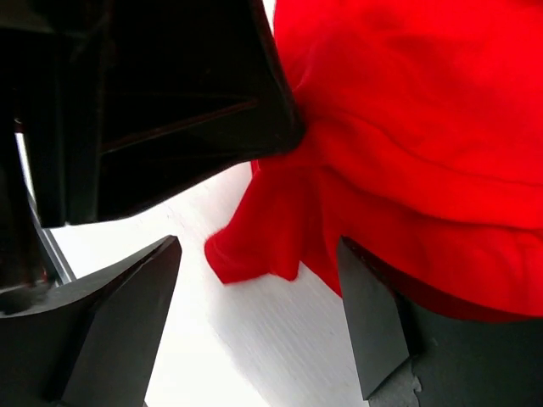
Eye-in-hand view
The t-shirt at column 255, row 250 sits 19 cm from the camera.
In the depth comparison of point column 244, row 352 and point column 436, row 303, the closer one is point column 436, row 303.
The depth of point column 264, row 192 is 17 cm.
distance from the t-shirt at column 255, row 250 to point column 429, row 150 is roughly 10 cm
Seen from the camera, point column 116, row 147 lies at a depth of 7 cm.
